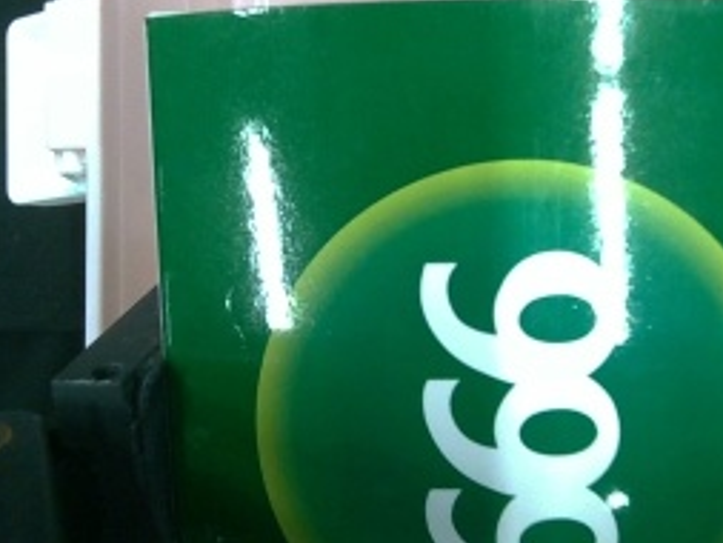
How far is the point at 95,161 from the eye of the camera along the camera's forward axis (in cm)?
13.4

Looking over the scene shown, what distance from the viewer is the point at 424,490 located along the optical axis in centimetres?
6.9

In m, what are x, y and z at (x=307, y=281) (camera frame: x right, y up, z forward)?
(-0.005, -0.001, 0.067)

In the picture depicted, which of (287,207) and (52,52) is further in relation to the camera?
(52,52)

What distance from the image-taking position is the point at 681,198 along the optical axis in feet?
0.199

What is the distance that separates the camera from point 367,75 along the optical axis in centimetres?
6.3

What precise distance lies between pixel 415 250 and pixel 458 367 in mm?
13

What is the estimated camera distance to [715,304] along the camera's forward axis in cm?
6.2

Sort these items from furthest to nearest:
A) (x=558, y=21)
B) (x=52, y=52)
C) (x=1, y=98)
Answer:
(x=1, y=98)
(x=52, y=52)
(x=558, y=21)

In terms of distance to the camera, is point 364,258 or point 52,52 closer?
point 364,258

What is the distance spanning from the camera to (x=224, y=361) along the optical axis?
70 mm

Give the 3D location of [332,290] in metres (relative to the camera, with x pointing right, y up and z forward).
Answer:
(-0.003, -0.002, 0.067)

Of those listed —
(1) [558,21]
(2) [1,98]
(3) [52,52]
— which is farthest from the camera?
(2) [1,98]

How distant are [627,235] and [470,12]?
0.091 ft

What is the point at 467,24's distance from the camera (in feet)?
0.198

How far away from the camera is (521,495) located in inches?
2.64

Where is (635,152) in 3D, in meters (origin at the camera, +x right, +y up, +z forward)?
(0.028, 0.012, 0.060)

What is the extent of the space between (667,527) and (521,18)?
0.057 m

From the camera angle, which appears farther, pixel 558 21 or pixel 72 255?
pixel 72 255

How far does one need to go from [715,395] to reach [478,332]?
2.7 centimetres

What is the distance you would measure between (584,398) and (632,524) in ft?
0.052

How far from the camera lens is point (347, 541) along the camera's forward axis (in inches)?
2.81
